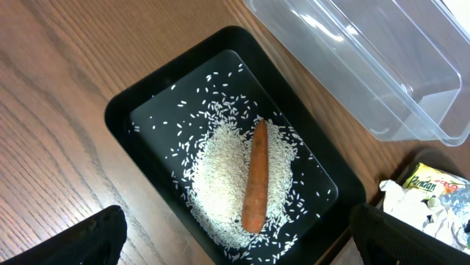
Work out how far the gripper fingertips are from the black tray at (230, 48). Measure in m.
0.25 m

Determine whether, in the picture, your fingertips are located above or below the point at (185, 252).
above

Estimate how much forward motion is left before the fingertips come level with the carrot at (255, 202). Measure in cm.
13 cm

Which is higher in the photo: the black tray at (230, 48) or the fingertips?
the black tray at (230, 48)

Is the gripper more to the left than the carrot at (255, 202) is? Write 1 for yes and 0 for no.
1

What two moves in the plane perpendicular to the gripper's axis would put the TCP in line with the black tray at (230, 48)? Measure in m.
left 0.01 m; up 0.03 m

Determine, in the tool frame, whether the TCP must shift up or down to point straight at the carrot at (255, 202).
down

